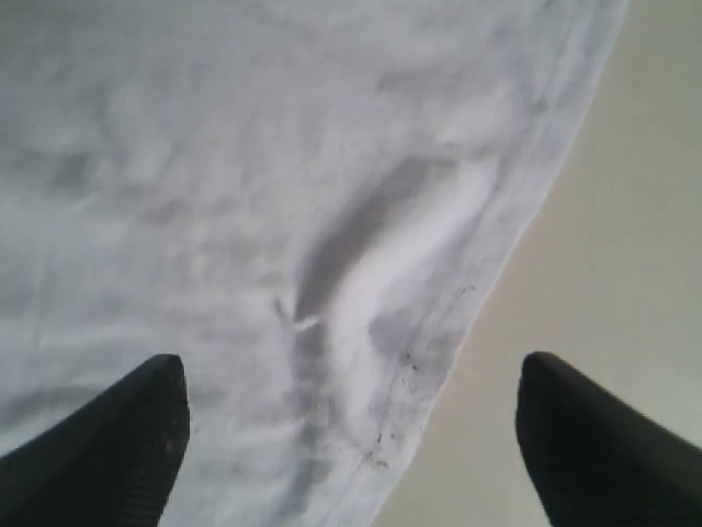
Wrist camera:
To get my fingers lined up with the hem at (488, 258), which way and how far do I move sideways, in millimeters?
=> 60 millimeters to the right, more or less.
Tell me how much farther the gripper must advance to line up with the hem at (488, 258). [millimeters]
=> 114 millimeters ahead.
